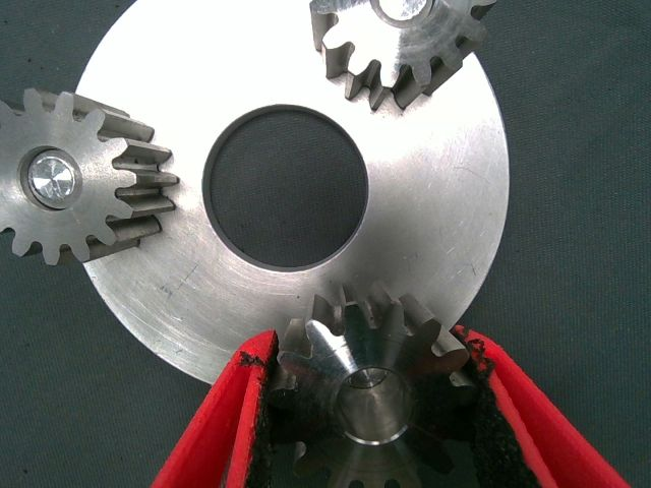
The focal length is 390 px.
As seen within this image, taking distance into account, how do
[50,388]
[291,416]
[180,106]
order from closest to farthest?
[291,416] < [180,106] < [50,388]

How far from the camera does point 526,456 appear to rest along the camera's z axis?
0.204ft

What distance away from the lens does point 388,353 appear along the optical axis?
7.6cm

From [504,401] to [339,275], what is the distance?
63 mm

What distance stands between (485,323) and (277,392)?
8.5 centimetres

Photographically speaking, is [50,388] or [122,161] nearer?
[122,161]

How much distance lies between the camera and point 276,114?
121mm

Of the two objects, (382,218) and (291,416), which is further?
(382,218)

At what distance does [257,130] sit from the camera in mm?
122

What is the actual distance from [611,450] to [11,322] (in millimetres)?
218

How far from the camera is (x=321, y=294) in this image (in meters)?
0.124

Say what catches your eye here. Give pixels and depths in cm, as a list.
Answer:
- smaller gear (367, 378): 8.4 cm

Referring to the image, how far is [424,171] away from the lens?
0.391 feet

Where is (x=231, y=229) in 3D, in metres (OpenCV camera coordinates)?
(-0.033, -0.003, 0.127)

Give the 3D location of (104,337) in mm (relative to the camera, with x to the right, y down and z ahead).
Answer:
(-78, 34, 133)

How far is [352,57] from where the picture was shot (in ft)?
0.290

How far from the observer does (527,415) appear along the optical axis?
70 millimetres

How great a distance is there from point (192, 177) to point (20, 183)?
1.65 inches
